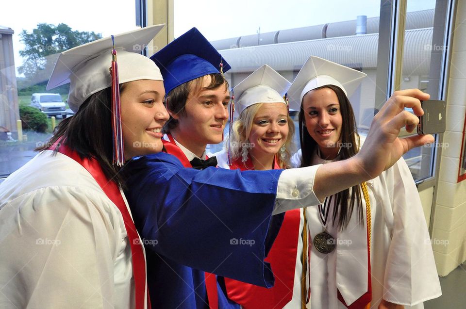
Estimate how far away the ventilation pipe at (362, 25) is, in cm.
297.3
